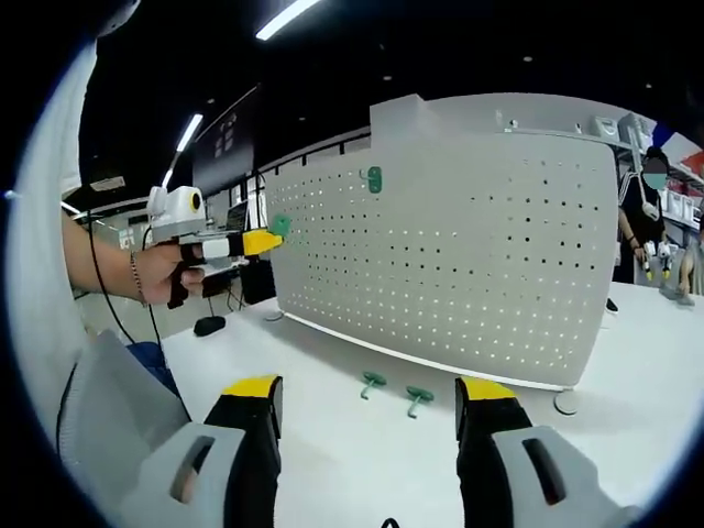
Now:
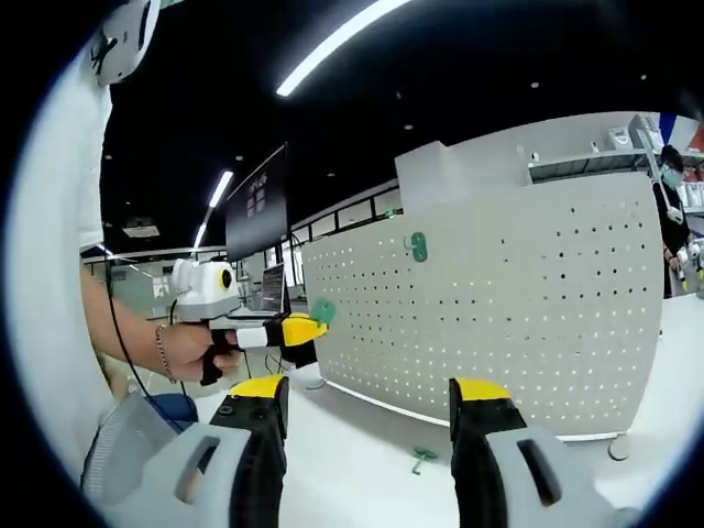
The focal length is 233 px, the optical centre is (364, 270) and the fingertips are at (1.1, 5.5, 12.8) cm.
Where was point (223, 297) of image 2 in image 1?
[192, 218]
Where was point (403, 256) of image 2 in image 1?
[359, 189]
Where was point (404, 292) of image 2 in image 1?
[359, 226]
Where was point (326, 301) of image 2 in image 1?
[282, 216]
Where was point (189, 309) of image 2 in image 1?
[162, 230]
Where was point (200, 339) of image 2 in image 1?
[171, 256]
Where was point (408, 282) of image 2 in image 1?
[363, 216]
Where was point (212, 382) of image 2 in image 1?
[179, 305]
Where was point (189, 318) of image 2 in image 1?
[162, 238]
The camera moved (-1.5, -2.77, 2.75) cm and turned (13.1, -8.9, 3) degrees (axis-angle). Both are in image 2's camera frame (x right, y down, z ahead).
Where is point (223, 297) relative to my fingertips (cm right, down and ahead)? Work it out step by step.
In image 1: (192, 218)
Lens distortion: too large to triangulate
Depth by eye ~ 23.7 cm
Right of the camera ~ -16.6 cm
Down from the camera ~ 3.2 cm
From the fingertips = (right, down, depth) - fingertips = (-16.6, 3.2, 23.7) - (1.1, 5.5, 12.8) = (-17.7, -2.3, 10.9) cm
Is that point where the fingertips would close? no
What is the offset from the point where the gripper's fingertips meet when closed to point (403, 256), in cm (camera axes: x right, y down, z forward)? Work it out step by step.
In image 1: (359, 189)
Lens distortion: too large to triangulate
Depth by eye ~ 37.5 cm
Right of the camera = (x - centre x) * depth / focal length = (403 - 364) * 37.5 / 233 = 6.3 cm
Down from the camera = (y - centre y) * depth / focal length = (256 - 270) * 37.5 / 233 = -2.3 cm
From the fingertips = (right, down, depth) - fingertips = (6.3, -2.3, 37.5) - (1.1, 5.5, 12.8) = (5.2, -7.8, 24.7) cm
Is that point where the fingertips would close? no
